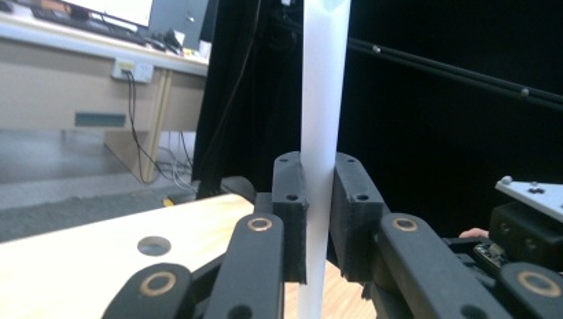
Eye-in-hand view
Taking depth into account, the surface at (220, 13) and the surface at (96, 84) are 0.6 m apart.
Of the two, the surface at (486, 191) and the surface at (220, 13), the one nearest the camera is the surface at (486, 191).
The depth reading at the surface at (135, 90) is 1.4 m.
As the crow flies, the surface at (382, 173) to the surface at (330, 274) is 0.7 m.
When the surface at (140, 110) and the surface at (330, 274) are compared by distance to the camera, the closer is the surface at (330, 274).
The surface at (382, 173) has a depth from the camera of 1.2 m.
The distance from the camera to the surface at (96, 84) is 1.3 m.
